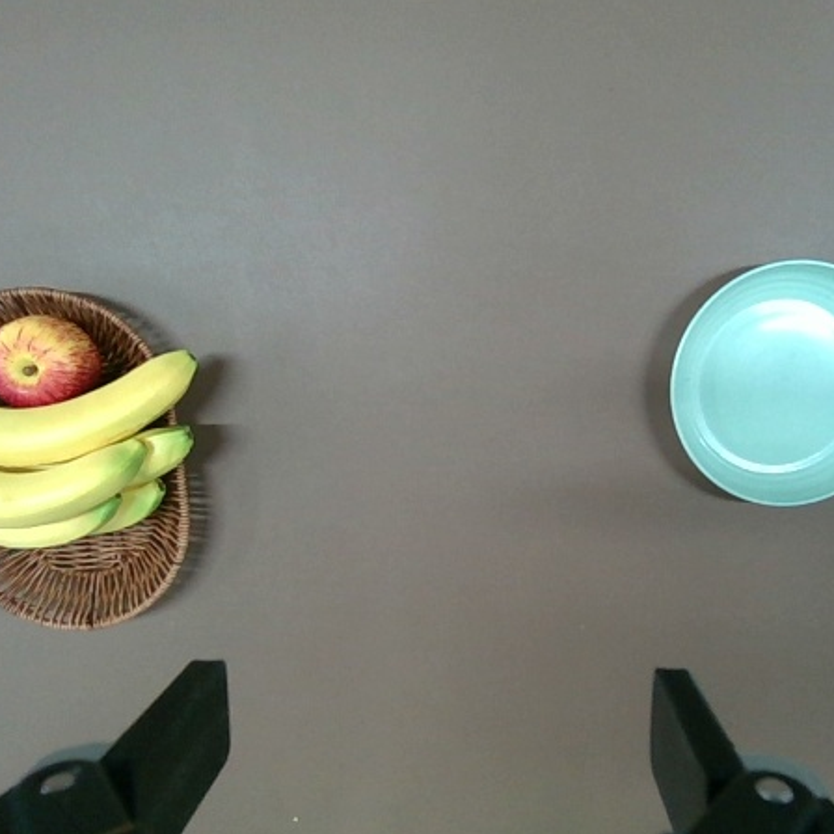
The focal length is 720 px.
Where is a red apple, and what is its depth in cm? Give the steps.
Pixel: (40, 358)
Edge pixels: (30, 315), (51, 402)
Size in pixels = √((51 - 30)² + (402 - 315)²) = 89 px
Real size ≈ 6.5 cm
Depth = focal length · real size / size in pixels = 720 · 6.5 / 89 = 52.6 cm
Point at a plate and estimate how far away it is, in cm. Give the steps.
Pixel: (792, 376)
Edge pixels: (792, 261), (792, 505)
Size in pixels = 505 - 261 = 244 px
Real size ≈ 19.8 cm
Depth = focal length · real size / size in pixels = 720 · 19.8 / 244 = 58.4 cm
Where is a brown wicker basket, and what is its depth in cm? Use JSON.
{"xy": [94, 581], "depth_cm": 60.9}
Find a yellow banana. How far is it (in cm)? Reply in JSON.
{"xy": [56, 432], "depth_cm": 50.9}
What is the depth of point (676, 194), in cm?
57.2
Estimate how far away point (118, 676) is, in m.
0.64
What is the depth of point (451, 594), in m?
0.63
